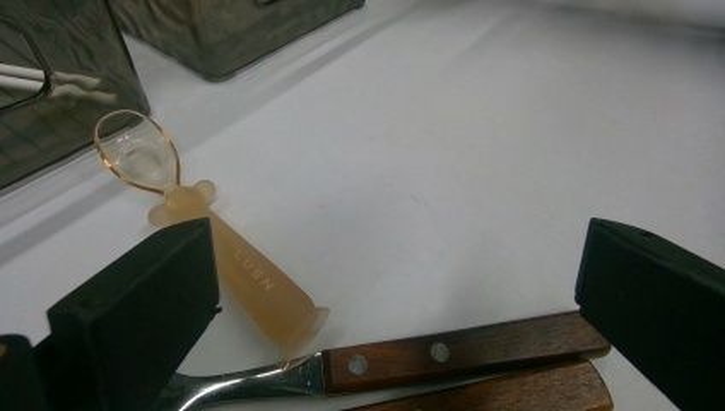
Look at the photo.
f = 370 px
**Question:** need distance the translucent amber spoon at (252, 273) to the spot at pixel (313, 235)
**Answer:** Roughly 3.7 centimeters

**Question:** So how far away from us is the spot at pixel (26, 26) in this picture?
**Answer:** Roughly 12.8 centimeters

**Question:** Find the distance between the spot at pixel (635, 60) and the spot at pixel (123, 283).
**Answer:** Roughly 34.8 centimeters

**Question:** Checking: how far is the translucent amber spoon at (252, 273) from my camera right now?
**Answer:** Roughly 12.2 centimeters

**Question:** What distance separates the spot at pixel (426, 69) from the camera?
**Answer:** Roughly 24.0 centimeters

